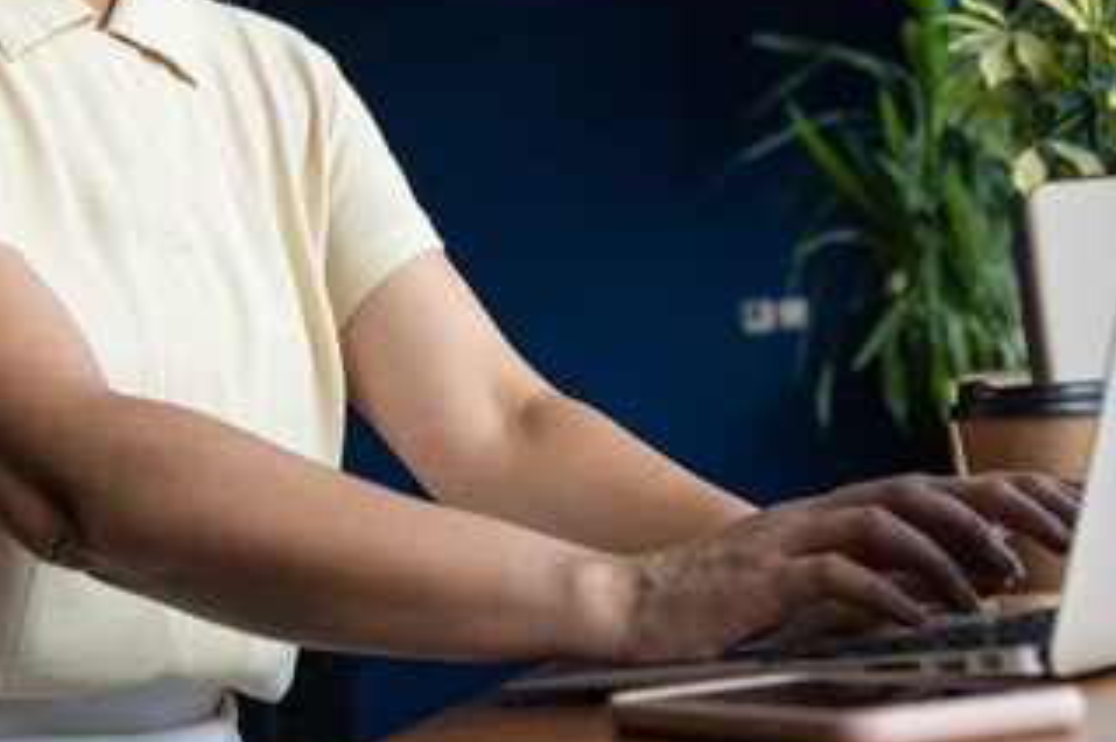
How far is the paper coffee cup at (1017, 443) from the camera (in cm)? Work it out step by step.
Edge pixels: (1025, 380), (1025, 596)
Actual size ~ 15.0 cm
Apparent size = 596 - 380 = 216 px
Focal length ~ 2430 px
Distance from the camera = focal length * actual size / apparent size = 2430 * 15.0 / 216 = 168.8 cm
